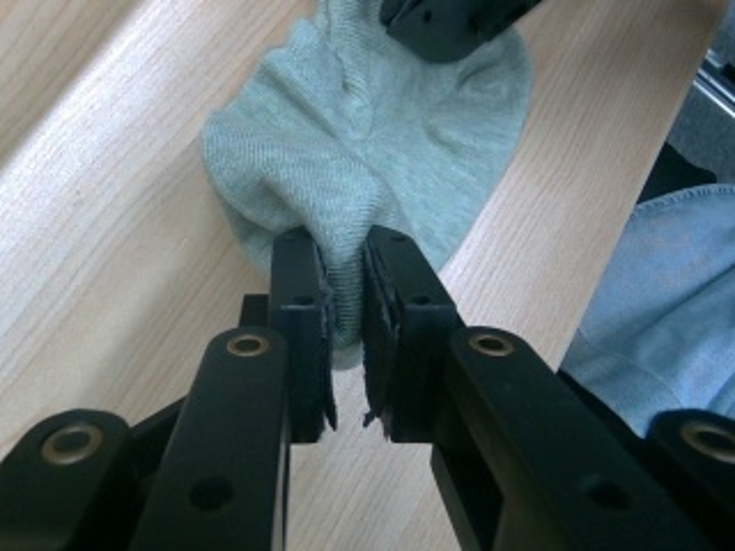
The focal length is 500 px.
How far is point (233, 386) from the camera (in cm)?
6.7
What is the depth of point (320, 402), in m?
0.085
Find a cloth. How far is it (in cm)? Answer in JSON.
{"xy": [361, 138], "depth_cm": 14.9}
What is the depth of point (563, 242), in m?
0.172
